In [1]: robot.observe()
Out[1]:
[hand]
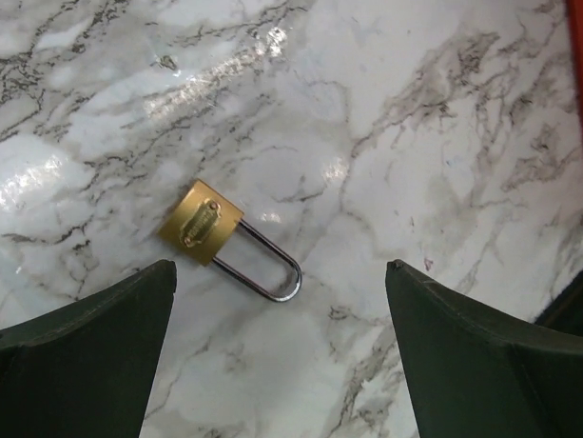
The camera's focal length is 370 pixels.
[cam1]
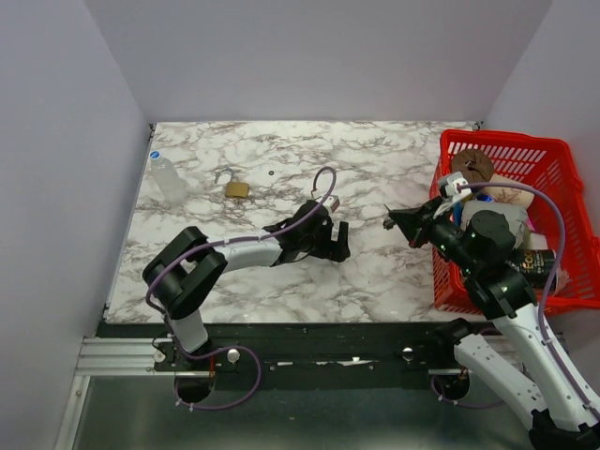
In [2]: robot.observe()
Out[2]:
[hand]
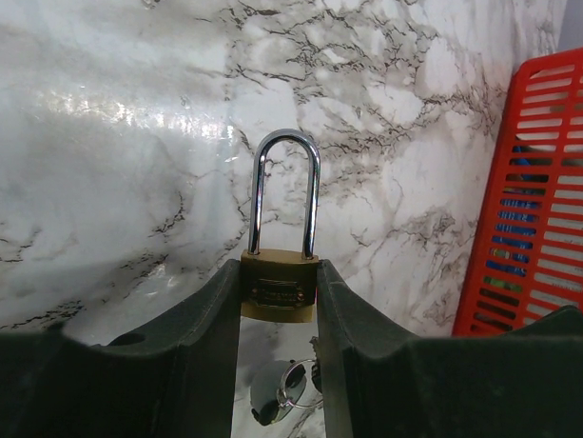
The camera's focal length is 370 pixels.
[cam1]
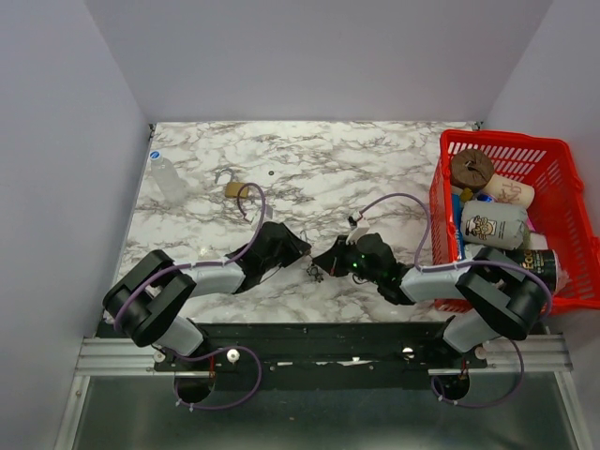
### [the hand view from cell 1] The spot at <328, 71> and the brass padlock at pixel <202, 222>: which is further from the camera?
The spot at <328, 71>.

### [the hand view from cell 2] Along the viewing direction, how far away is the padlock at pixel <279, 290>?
Around 0.143m.

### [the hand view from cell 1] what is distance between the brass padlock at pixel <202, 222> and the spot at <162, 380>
Around 0.077m.

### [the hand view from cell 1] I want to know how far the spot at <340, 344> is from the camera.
Around 0.211m.

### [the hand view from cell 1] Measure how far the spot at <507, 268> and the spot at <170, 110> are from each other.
Around 0.248m.

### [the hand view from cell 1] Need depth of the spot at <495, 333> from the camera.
Around 0.075m.

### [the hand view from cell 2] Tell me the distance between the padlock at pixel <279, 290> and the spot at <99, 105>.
Around 0.091m.

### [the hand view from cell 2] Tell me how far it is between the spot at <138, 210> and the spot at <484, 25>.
Around 0.368m.

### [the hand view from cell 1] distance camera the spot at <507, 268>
Around 0.266m.

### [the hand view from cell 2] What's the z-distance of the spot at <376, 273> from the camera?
Around 0.283m.

